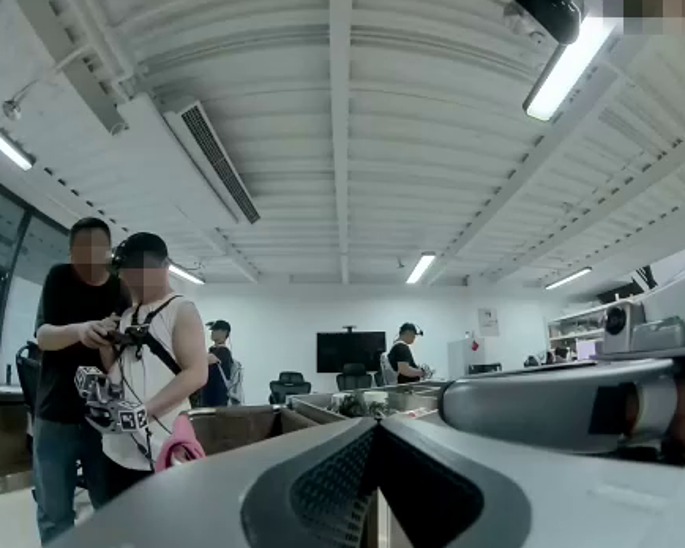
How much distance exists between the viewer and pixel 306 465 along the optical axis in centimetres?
6.2

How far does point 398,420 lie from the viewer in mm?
93

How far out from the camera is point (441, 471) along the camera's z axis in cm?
5.7

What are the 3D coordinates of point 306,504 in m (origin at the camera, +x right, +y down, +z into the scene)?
(-0.014, 0.072, 0.056)

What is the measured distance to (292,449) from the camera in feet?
0.234

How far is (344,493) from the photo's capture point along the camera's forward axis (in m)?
0.073

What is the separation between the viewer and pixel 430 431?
8.2 centimetres

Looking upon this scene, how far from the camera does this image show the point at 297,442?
0.077 m

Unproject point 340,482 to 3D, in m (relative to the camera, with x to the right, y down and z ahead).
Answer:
(-0.003, 0.079, 0.071)

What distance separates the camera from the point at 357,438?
0.085 metres

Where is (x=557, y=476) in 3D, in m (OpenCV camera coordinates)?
(0.058, 0.054, 0.035)

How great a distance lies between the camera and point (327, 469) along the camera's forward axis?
0.219 feet
